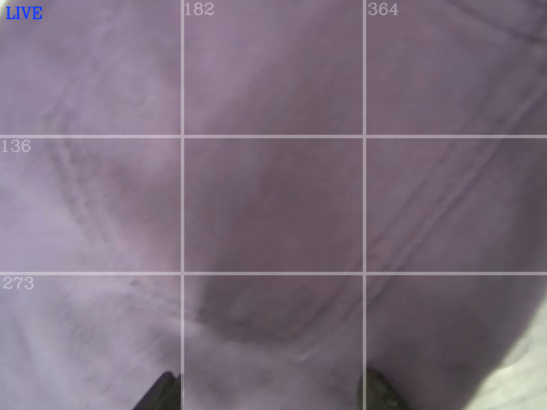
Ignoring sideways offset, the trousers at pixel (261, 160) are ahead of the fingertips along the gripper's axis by 3.7 cm.
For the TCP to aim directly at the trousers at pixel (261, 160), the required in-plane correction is 0.4 cm left and 5.8 cm up.
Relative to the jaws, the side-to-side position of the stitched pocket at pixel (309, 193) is 1.2 cm right.
